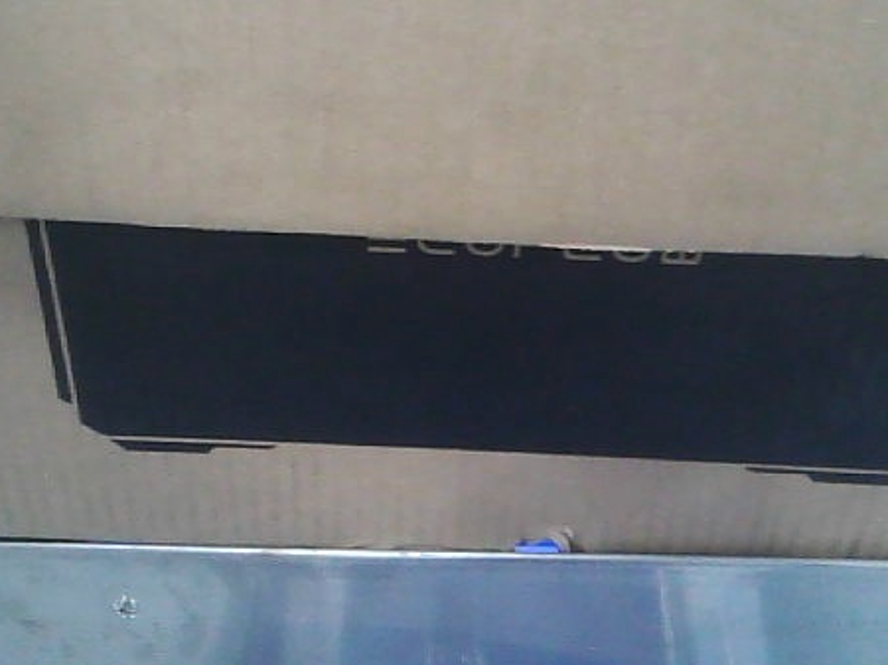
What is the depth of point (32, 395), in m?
0.271
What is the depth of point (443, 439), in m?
0.276
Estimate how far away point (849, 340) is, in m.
0.256
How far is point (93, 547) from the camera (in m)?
0.301
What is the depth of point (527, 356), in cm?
25.9
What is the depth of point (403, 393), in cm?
26.7
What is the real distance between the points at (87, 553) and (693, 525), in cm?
18.6
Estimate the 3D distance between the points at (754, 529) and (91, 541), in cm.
20.2
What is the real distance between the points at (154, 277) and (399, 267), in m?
0.063
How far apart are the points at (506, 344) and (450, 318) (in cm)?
1.7
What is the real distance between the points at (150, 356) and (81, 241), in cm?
3.7
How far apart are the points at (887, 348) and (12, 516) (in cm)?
25.6
